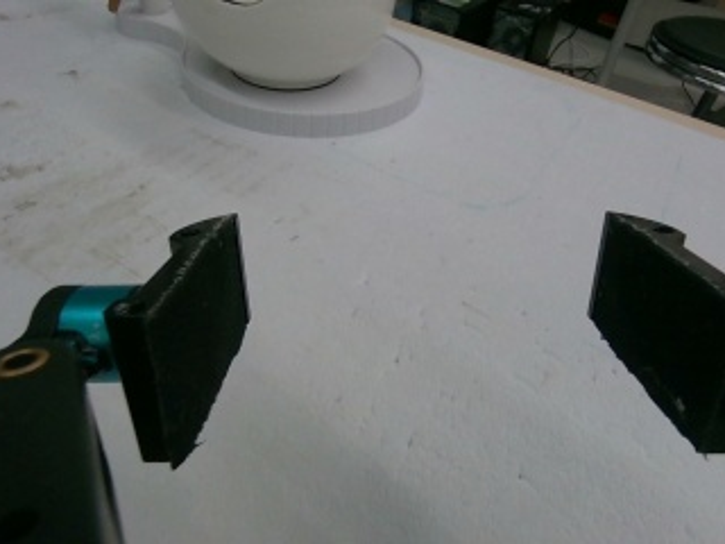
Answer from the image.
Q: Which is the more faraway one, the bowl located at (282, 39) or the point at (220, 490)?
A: The bowl located at (282, 39).
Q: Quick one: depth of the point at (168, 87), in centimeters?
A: About 32.7 cm.
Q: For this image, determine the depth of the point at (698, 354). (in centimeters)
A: About 7.8 cm.
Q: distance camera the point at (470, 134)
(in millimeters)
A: About 315 mm.
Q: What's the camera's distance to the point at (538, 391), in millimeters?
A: About 181 mm.
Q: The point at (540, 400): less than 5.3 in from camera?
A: No.
